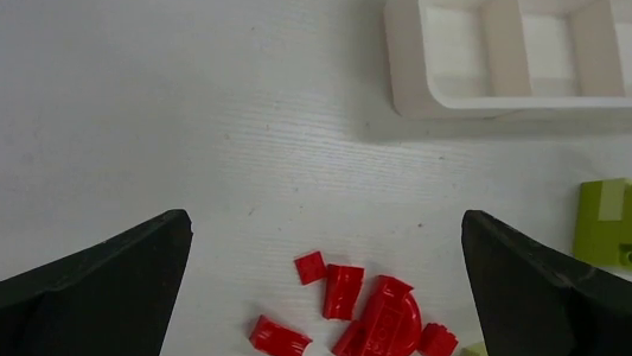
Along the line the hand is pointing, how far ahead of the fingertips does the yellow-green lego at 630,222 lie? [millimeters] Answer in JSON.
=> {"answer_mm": 85}
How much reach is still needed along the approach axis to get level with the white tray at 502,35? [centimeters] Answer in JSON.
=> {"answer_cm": 19.1}
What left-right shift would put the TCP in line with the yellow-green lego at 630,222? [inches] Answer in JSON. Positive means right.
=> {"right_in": 7.7}
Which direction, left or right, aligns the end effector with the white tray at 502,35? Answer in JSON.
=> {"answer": "right"}
